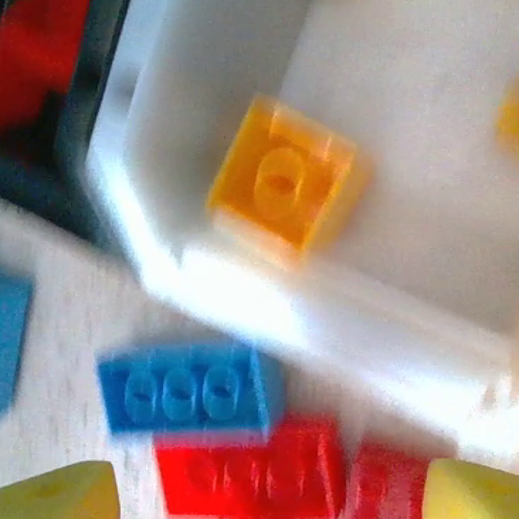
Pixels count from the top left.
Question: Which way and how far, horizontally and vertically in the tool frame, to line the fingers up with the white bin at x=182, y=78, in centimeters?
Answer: left: 2.0 / up: 5.8

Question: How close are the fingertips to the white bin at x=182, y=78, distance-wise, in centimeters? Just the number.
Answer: 9.1

